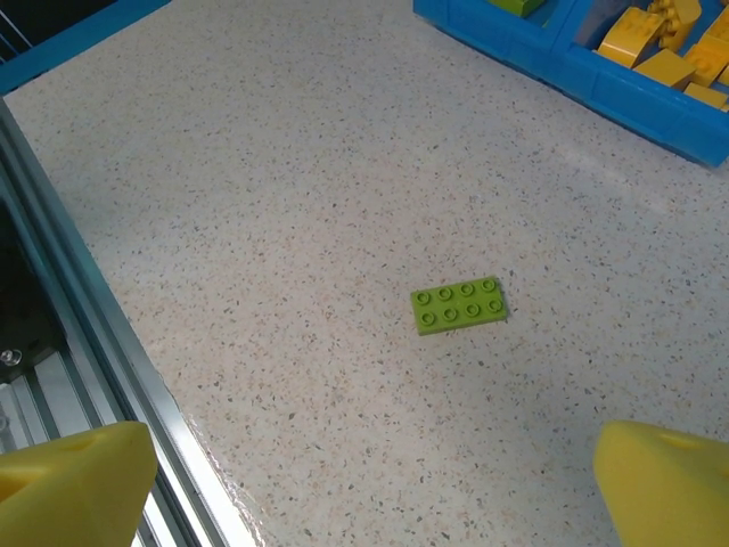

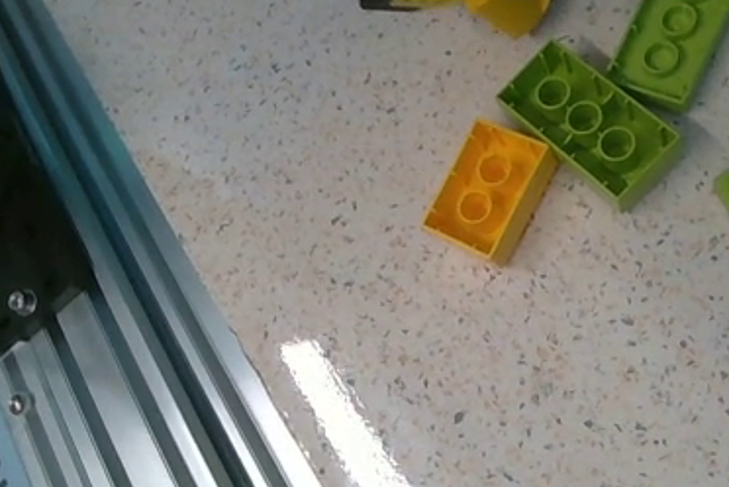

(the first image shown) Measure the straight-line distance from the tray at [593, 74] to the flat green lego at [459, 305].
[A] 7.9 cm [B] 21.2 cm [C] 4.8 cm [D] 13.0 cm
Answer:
B
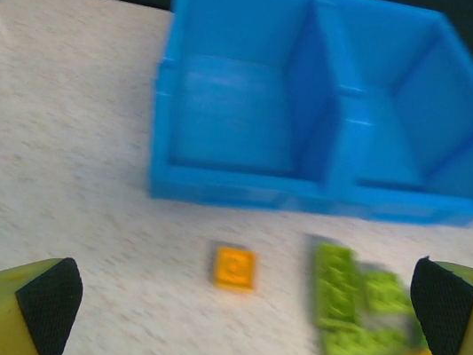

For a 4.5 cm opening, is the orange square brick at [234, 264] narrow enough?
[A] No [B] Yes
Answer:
B
